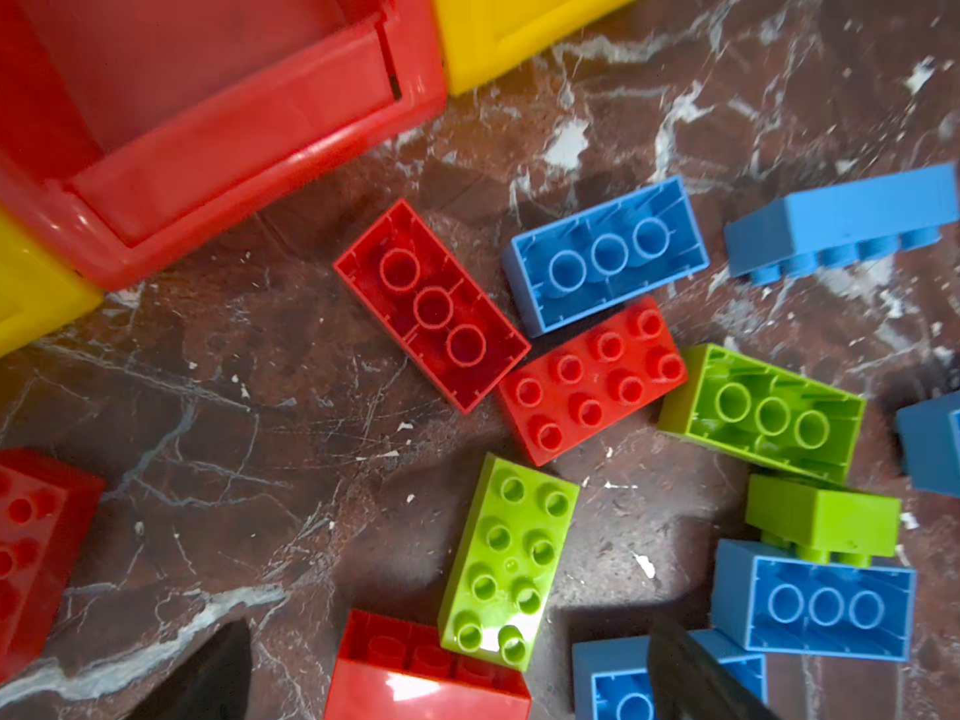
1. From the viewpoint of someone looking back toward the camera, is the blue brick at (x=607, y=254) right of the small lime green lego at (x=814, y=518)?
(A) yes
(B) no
(A)
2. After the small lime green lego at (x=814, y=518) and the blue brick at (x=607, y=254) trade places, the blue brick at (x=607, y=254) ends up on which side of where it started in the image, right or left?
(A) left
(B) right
(B)
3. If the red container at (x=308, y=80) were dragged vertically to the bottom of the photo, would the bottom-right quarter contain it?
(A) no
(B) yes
(A)
